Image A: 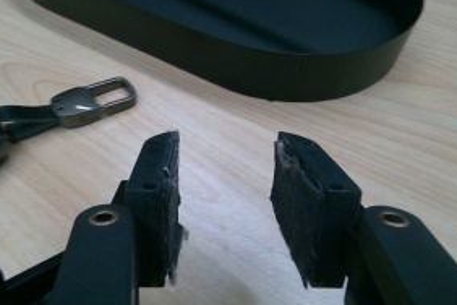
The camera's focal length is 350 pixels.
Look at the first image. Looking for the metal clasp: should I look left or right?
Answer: left
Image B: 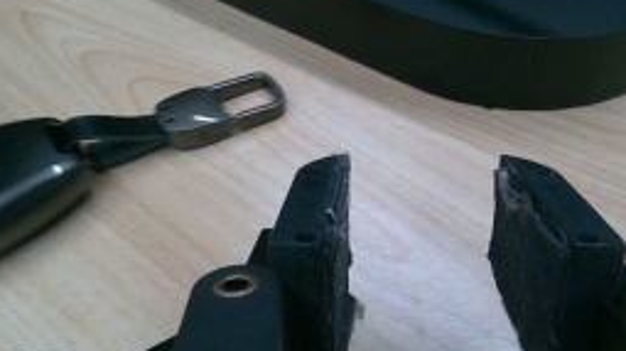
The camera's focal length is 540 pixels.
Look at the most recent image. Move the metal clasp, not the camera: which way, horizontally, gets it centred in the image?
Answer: right
